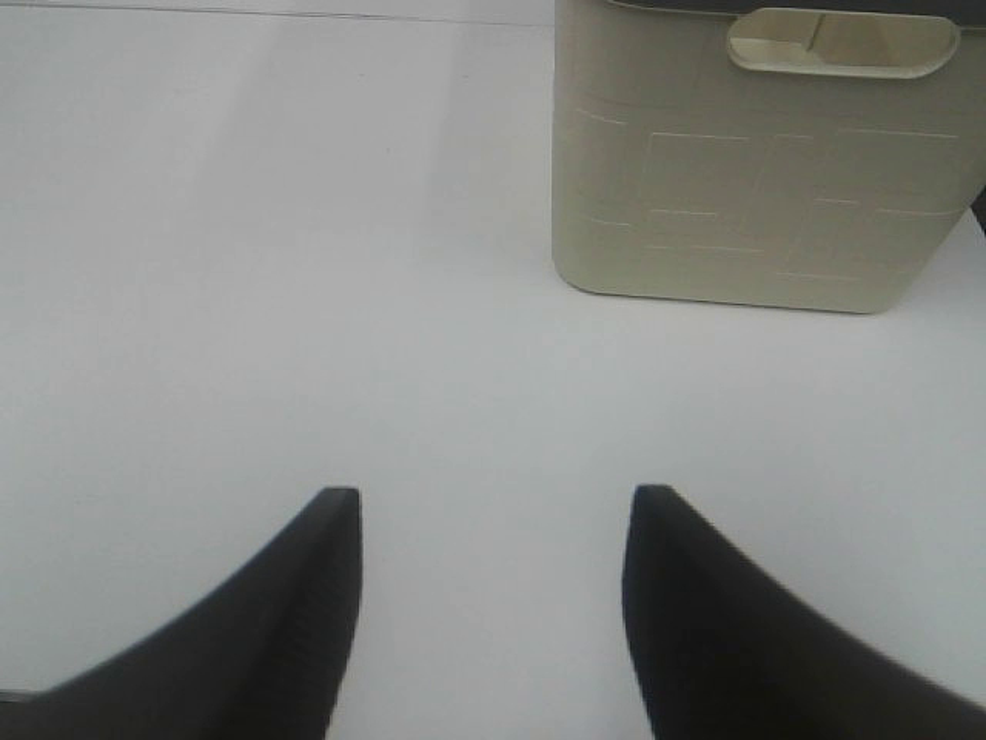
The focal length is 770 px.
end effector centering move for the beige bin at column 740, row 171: Right: 11.8 centimetres, up: 1.9 centimetres.
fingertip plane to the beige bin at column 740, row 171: 25.5 centimetres.
